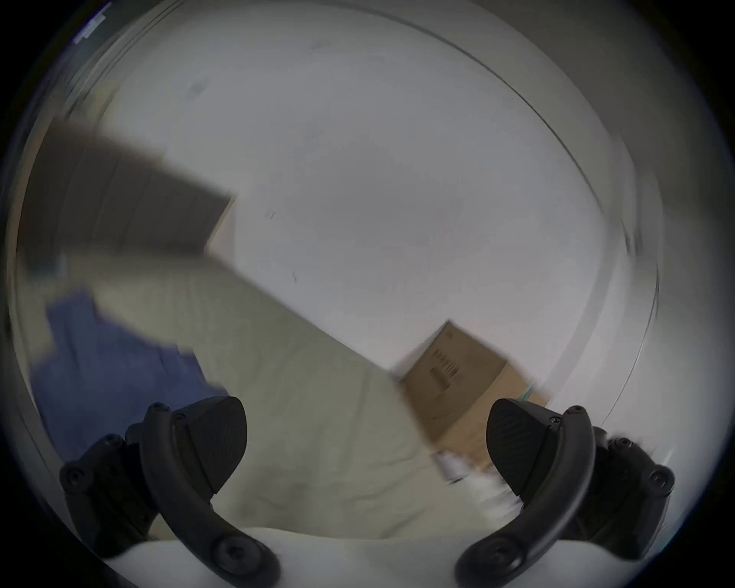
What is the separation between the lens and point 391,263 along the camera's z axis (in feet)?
4.053

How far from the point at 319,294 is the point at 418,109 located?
138.9 centimetres

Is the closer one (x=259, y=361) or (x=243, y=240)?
(x=259, y=361)

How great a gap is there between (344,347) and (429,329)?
1.776ft

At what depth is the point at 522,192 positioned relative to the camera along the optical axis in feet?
4.079

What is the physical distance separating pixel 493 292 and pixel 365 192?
1.060 metres

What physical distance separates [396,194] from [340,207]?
332 mm

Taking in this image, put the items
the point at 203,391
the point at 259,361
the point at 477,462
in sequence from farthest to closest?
the point at 477,462 → the point at 259,361 → the point at 203,391

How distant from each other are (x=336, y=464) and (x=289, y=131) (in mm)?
1582

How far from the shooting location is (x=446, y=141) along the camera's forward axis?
1136 millimetres

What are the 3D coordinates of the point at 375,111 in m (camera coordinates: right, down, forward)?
(0.047, -1.158, 1.057)

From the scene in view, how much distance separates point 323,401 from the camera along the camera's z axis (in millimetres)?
627

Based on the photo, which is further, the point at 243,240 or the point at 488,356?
the point at 243,240

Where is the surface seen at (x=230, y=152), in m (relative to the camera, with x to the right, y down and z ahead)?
(-0.865, -0.897, 0.994)

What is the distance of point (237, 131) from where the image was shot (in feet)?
3.175

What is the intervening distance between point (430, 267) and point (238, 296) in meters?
1.036

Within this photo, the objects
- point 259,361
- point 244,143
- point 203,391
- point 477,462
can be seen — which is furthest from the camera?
point 244,143

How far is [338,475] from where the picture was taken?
391 millimetres

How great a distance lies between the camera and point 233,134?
0.969 meters

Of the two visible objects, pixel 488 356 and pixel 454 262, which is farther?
pixel 454 262

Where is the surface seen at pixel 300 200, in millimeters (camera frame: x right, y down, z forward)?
(-378, -531, 1115)

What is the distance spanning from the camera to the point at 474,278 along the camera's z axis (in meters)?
1.308

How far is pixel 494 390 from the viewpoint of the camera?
748mm
